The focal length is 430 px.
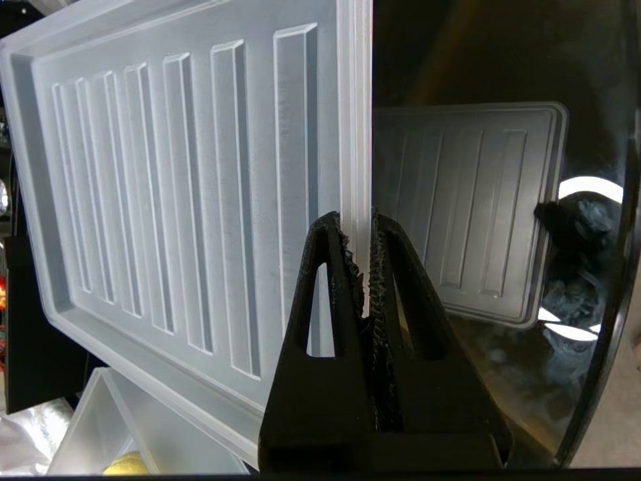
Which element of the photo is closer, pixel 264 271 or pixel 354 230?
pixel 354 230

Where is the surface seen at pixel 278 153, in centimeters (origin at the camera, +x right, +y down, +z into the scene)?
(-1.7, -3.5, 17.4)

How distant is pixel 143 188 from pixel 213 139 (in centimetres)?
6.2

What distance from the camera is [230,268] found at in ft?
0.67

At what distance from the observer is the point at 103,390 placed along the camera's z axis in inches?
14.25

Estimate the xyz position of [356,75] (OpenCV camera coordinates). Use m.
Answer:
(0.010, -0.048, 0.125)

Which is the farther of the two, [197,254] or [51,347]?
[51,347]

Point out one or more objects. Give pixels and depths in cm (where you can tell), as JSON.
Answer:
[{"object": "round black glass table", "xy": [485, 61]}, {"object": "ribbed lid", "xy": [165, 194], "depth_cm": 22.0}]

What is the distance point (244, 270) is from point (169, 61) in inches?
4.09

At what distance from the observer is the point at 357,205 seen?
0.432 ft

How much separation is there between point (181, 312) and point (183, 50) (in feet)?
0.43

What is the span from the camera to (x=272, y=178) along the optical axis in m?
0.18

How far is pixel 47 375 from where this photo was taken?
462 millimetres

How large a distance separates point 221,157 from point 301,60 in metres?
0.06

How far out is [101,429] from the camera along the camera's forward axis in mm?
400

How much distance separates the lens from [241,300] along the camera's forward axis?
0.665 ft

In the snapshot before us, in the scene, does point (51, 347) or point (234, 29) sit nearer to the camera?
point (234, 29)

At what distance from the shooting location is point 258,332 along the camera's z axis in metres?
0.20
